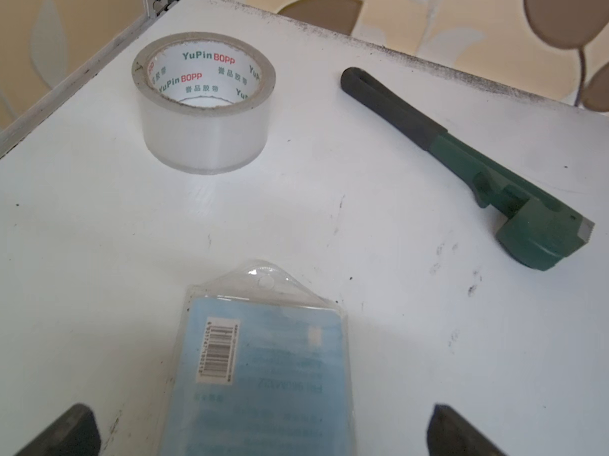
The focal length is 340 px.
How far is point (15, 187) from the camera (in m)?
0.213
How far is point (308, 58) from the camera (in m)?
0.347
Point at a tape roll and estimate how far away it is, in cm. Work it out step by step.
Location: (205, 79)
Endpoints: (203, 32), (203, 173)
Apparent size = 173 - 32 = 141 px
Actual size ≈ 10.4 cm
Depth = focal length * actual size / apparent size = 340 * 10.4 / 141 = 25.1 cm
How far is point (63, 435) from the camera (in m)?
0.081
